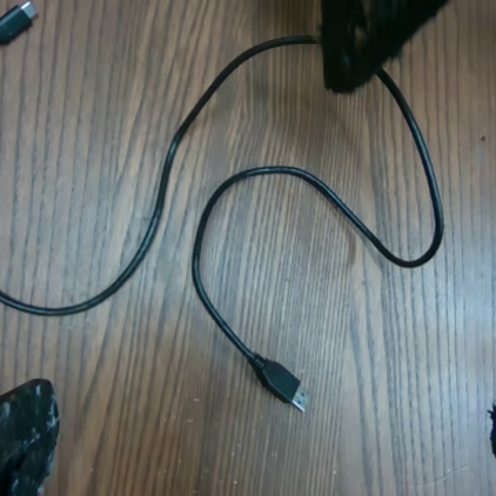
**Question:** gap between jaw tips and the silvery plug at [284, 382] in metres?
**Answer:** 0.191 metres

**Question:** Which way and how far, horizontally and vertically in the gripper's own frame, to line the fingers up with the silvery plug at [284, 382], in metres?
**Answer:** 0.002 metres right, 0.125 metres down

